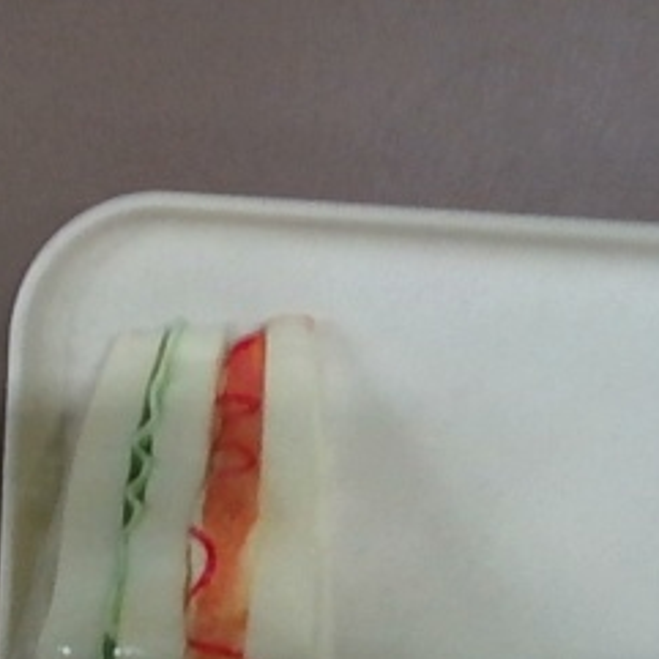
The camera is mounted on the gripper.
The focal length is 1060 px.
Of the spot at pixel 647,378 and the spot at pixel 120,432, the spot at pixel 647,378 is lower.
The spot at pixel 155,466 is 3 cm above the table.
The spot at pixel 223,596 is 6 cm above the table.
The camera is 25 cm above the table.
